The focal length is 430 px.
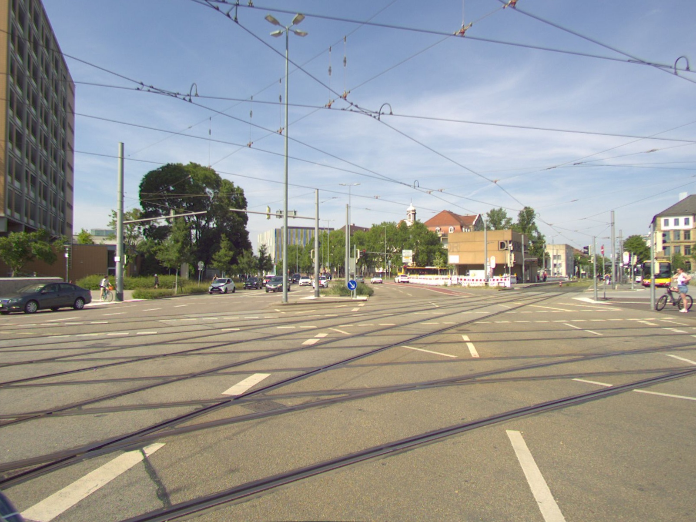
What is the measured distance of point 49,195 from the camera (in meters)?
62.3

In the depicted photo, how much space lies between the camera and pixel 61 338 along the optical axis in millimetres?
9919

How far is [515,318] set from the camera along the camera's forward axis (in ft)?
48.7

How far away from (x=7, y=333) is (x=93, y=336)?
8.68 feet

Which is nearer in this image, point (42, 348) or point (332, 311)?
point (42, 348)

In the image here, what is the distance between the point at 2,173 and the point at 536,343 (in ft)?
175

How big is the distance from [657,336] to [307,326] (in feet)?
28.1

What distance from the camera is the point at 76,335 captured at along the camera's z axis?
34.5ft

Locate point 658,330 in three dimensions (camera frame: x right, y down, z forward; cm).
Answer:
(794, 174, 1169)

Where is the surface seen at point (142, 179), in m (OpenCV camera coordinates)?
(-34.22, -13.12, 70.04)

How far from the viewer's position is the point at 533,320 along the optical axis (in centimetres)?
1412

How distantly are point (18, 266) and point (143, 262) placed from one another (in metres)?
25.6

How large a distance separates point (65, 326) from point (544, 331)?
1342 centimetres

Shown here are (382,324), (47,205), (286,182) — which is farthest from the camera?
(47,205)

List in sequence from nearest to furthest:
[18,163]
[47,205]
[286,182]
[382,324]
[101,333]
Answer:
[101,333]
[382,324]
[286,182]
[18,163]
[47,205]

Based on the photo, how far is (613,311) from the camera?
1726 cm

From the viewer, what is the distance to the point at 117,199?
29282 mm

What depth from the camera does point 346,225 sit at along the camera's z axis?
118 feet

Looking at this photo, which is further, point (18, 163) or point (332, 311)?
point (18, 163)

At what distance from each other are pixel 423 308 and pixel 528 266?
63.6 m

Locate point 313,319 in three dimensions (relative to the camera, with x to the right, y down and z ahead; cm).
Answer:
(-117, 191, 1457)

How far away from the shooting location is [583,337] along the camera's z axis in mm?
10451

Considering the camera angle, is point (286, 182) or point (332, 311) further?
point (286, 182)
